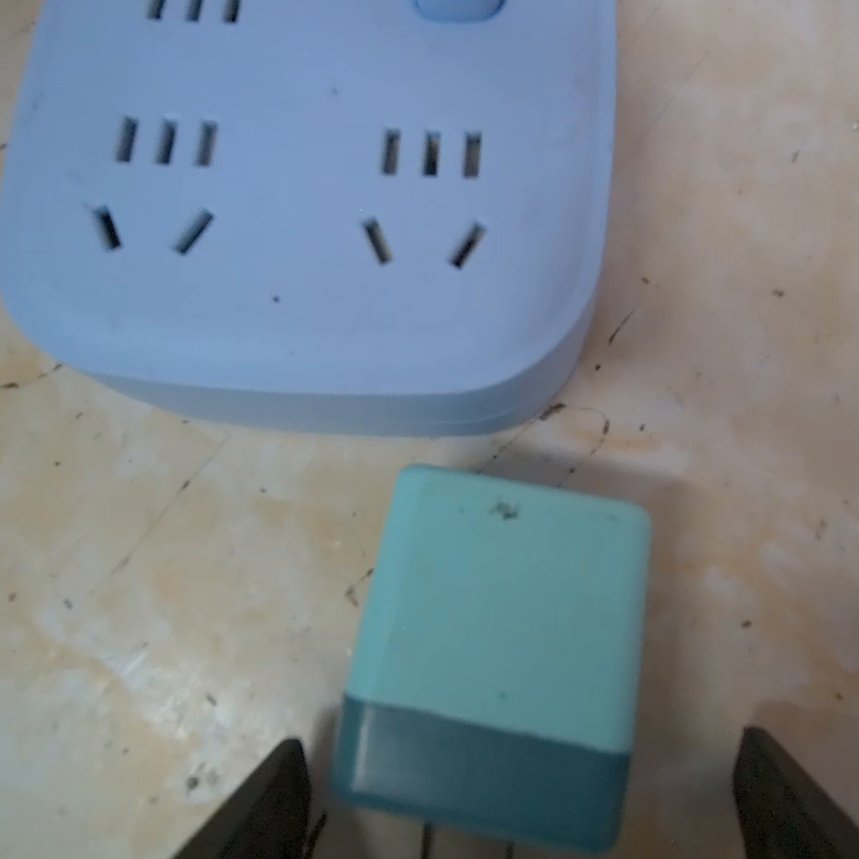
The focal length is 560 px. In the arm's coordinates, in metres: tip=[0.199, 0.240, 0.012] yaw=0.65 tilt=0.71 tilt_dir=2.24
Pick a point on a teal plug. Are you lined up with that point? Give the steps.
Teal plug: pixel (501, 624)
Spot straight below the gripper: (512, 777)
Gap right in the picture ≈ -0.002 m
Gap up in the picture ≈ 0.024 m
Picture right, in the arm's axes = (cos(yaw), sin(yaw)) = (cos(0.65), sin(0.65)) = (0.796, 0.605)
Picture up, in the arm's axes = (-sin(yaw), cos(yaw)) = (-0.605, 0.796)
Move = gap right × picture right + gap up × picture up = -0.002 × (0.796, 0.605) + 0.024 × (-0.605, 0.796) = (-0.016, 0.018) m
Goal = tip + move = (0.199, 0.240) + (-0.016, 0.018) = (0.183, 0.258) m
Length of the move = √((-0.016)² + 0.018²) = 0.024 m
Lined up (within 0.02 m)? 0.024 ≥ 0.02, so no
